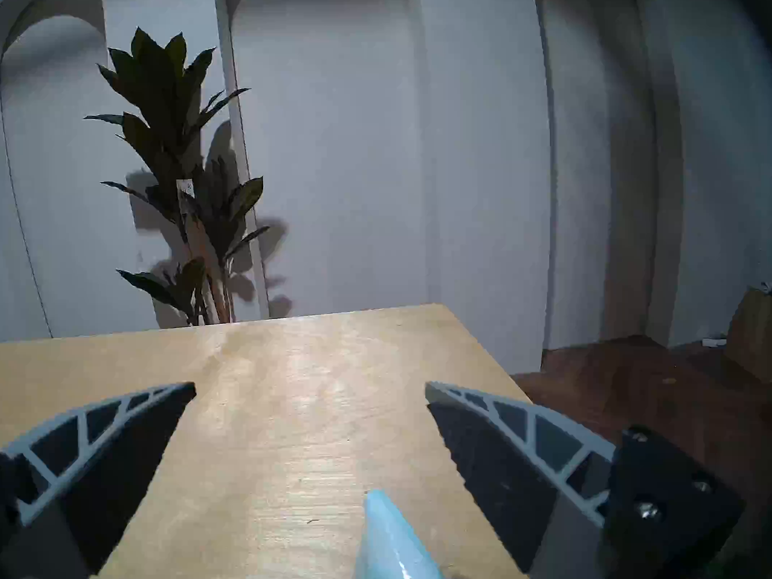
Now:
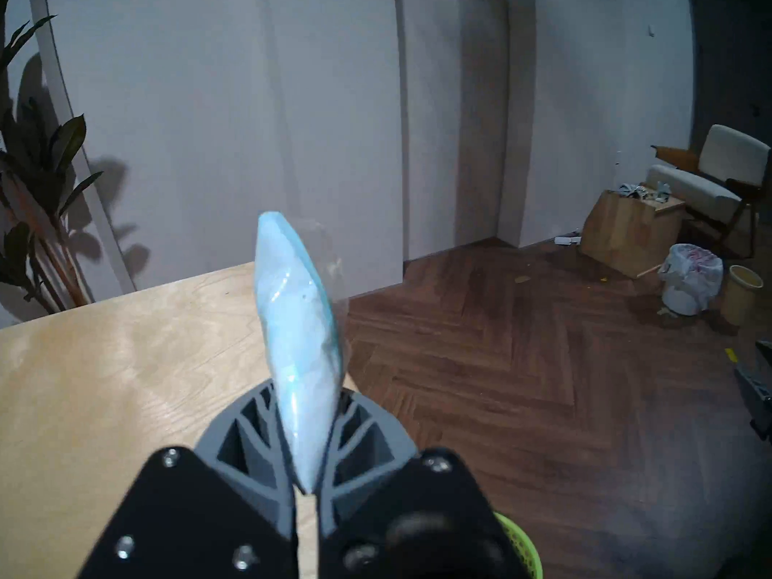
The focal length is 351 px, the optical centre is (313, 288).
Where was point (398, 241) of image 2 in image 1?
[539, 327]
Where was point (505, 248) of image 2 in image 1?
[653, 347]
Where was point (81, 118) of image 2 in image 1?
[260, 179]
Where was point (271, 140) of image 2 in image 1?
[418, 215]
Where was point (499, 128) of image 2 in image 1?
[649, 219]
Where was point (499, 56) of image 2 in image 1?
[647, 146]
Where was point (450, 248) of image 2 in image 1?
[594, 342]
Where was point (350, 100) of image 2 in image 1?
[500, 181]
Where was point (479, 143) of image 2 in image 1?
[629, 232]
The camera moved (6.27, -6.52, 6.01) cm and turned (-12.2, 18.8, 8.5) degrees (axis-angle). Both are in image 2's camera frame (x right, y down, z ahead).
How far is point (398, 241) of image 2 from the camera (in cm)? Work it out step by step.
Match in image 1: (539, 327)
Lens distortion: too large to triangulate
Depth by eye ≈ 172.0 cm
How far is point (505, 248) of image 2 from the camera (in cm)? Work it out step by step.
Match in image 1: (653, 347)
Lens distortion: too large to triangulate
Depth by eye ≈ 200.5 cm
